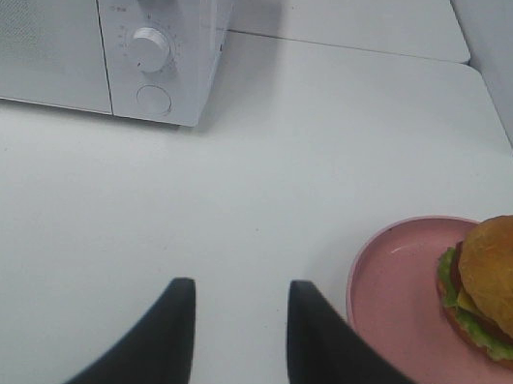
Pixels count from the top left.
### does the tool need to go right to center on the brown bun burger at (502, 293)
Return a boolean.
true

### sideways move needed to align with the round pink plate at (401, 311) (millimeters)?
128 mm to the right

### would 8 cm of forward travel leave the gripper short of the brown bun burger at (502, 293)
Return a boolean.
true

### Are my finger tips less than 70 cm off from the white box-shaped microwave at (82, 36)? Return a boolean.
true

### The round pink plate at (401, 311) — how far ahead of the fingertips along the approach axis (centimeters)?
approx. 22.2 cm

